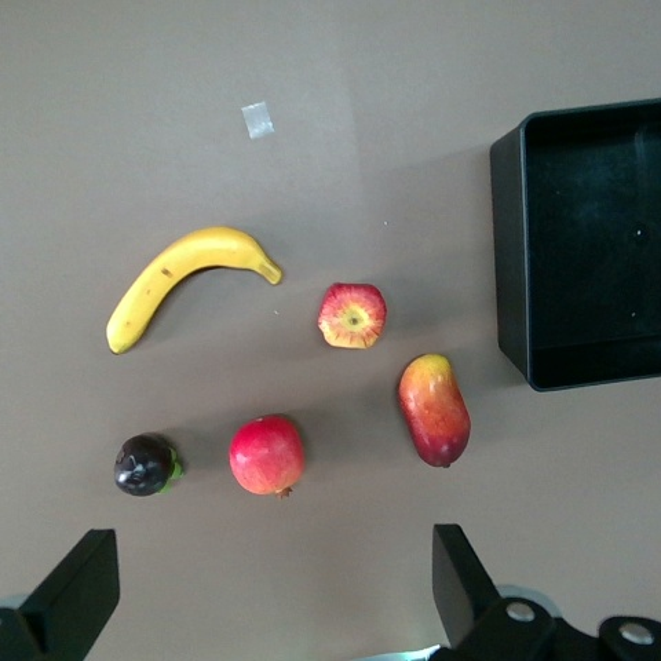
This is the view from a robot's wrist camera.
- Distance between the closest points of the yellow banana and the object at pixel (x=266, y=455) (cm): 13
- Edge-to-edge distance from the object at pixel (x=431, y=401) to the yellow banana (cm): 16
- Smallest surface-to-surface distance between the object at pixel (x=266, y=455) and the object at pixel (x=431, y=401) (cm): 11
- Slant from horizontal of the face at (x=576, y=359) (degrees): 87
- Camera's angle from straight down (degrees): 13
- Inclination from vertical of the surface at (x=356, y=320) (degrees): 83
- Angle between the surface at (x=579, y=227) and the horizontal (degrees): 1
